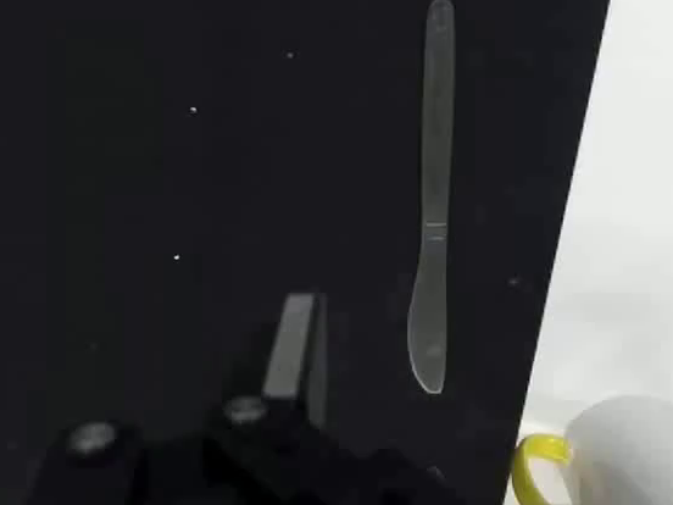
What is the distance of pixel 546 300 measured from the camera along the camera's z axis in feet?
1.460

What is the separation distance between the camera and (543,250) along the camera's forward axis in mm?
433

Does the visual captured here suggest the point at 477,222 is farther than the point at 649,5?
Yes

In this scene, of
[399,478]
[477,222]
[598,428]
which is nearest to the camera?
[399,478]

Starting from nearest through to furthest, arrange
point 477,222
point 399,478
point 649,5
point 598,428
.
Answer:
point 399,478
point 649,5
point 477,222
point 598,428

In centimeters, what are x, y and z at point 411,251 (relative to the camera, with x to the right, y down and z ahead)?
(4.0, -0.1, 43.5)

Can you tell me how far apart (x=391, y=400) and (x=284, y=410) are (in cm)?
36.1

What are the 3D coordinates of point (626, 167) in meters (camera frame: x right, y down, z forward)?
(0.147, -0.043, 0.415)

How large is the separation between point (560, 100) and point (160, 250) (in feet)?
0.708

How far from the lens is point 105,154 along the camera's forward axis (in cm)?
41.6

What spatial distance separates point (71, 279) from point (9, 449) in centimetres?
11.7

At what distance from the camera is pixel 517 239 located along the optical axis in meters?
0.431

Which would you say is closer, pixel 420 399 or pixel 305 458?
pixel 305 458

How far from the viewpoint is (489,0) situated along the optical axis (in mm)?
383

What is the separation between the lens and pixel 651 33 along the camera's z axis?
0.387 meters

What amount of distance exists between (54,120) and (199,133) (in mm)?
69

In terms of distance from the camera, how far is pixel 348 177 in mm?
419

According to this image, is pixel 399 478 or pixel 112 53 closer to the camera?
pixel 399 478

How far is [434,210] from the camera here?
42.4 centimetres

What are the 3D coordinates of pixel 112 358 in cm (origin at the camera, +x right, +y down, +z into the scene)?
(-12.0, 5.7, 46.2)

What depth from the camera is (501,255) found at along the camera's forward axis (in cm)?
43.5

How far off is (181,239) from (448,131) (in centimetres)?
14.7

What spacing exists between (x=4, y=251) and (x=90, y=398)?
9.4cm
